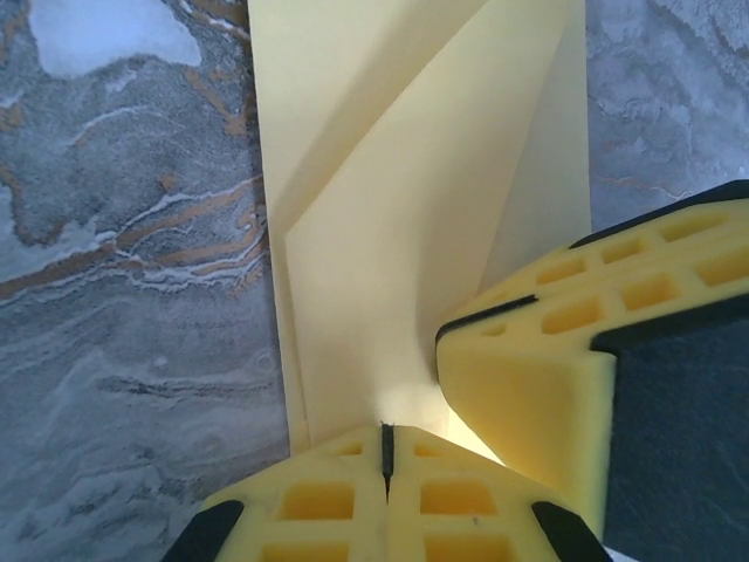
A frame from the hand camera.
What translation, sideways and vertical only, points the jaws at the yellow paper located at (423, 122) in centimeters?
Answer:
right 0.7 cm, up 6.1 cm
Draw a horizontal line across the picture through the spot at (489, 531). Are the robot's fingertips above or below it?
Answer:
above
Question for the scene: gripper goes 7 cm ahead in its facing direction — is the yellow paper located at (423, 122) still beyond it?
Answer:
no
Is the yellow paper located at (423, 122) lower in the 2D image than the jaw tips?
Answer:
no
